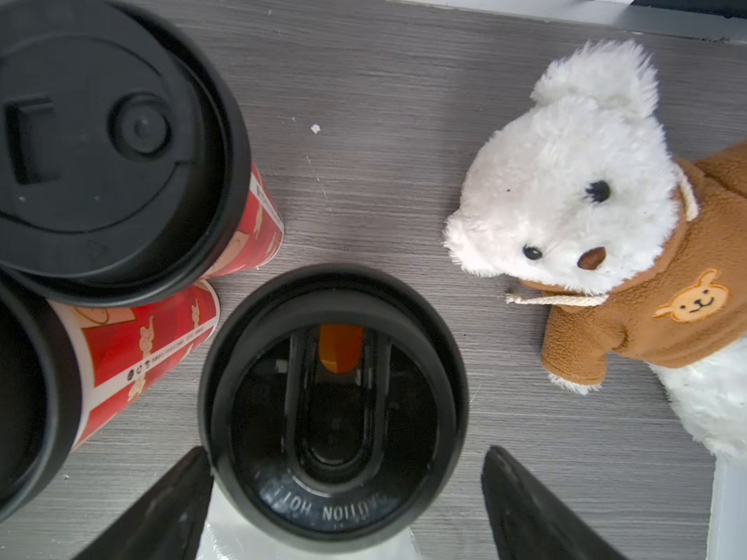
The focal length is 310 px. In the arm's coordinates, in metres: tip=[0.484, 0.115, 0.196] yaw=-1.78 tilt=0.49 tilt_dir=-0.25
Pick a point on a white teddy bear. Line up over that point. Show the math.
White teddy bear: pixel (565, 185)
Where the gripper would land: (354, 461)
Offset right in the picture ≈ 0.122 m
Offset up in the picture ≈ 0.107 m
Picture right, in the arm's axes = (cos(yaw), sin(yaw)) = (cos(-1.78), sin(-1.78)) = (-0.208, -0.978)
Picture up, in the arm's axes = (-sin(yaw), cos(yaw)) = (0.978, -0.208)
Move = offset right · picture right + offset up · picture up = 0.122 · (-0.208, -0.978) + 0.107 · (0.978, -0.208) = (0.079, -0.142) m
New position = tip + move = (0.484, 0.115) + (0.079, -0.142) = (0.563, -0.027) m
Length of the move = √(0.079² + (-0.142)²) = 0.162 m
Lined up to begin with (within 0.02 m)? 0.162 ≥ 0.02, so no
